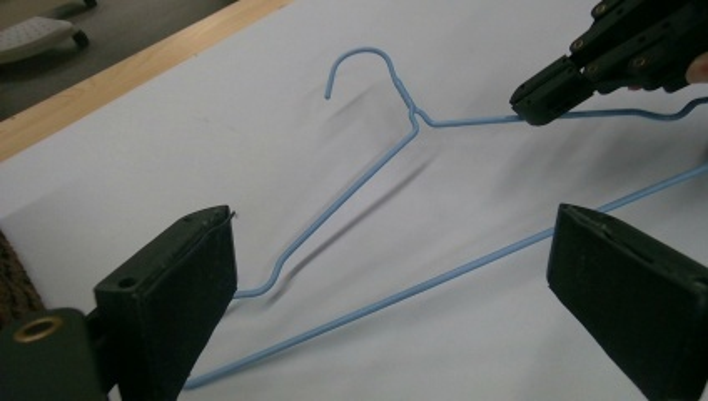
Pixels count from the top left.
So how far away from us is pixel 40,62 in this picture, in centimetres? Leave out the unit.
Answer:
139.9
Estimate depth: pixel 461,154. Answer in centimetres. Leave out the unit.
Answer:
28.2
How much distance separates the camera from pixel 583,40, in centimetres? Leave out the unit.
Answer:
21.4
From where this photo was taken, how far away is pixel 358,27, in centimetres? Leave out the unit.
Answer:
39.2
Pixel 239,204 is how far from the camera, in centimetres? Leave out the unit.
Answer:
26.6
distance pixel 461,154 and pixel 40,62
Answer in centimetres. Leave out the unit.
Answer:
178.5
